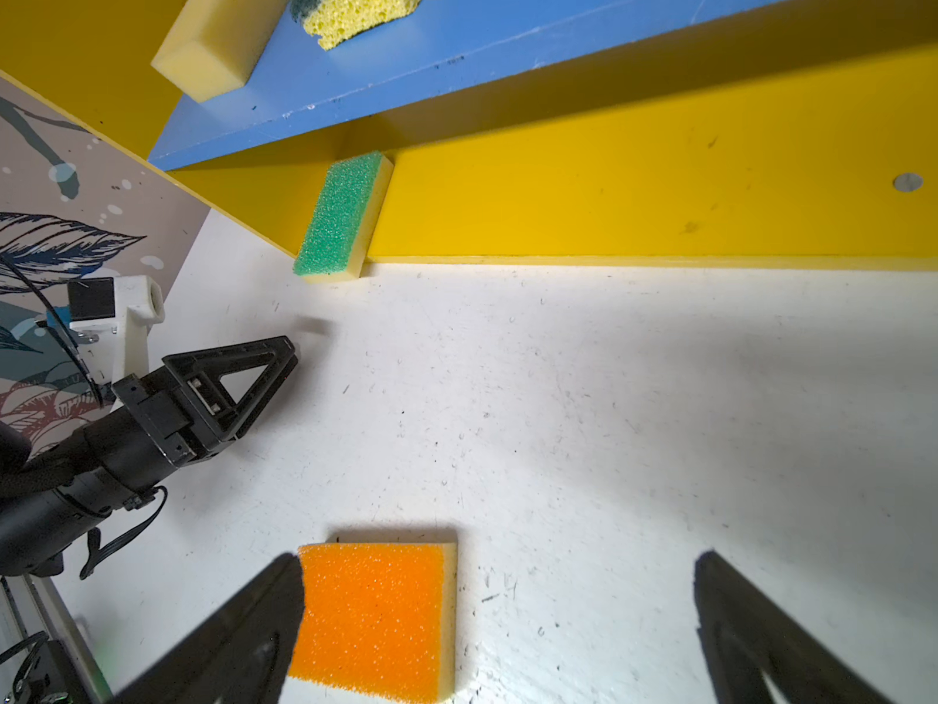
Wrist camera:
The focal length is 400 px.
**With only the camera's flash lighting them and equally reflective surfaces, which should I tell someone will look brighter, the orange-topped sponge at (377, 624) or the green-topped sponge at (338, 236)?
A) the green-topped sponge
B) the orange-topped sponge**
B

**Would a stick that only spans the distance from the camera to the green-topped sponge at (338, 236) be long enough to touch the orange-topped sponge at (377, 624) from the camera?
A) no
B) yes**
B

